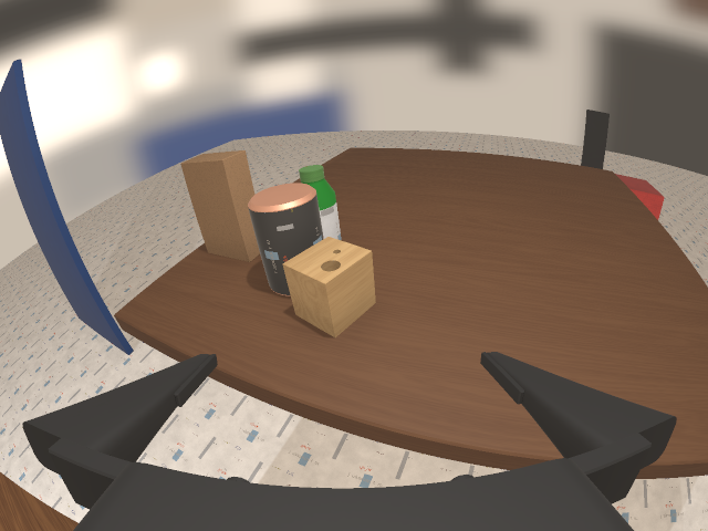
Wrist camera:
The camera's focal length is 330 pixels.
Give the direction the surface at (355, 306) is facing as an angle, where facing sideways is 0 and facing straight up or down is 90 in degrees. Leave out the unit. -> 0
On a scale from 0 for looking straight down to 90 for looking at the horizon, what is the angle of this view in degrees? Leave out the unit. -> 57
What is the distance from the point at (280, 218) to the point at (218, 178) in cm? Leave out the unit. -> 13.8
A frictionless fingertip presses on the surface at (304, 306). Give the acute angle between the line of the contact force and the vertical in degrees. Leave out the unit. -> 90
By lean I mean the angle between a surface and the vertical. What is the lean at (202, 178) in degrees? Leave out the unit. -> 0
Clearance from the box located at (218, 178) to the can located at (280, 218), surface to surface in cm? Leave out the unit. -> 5.6
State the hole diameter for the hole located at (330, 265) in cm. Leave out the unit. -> 1.8
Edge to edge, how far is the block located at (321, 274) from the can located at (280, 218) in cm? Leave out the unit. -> 0.9
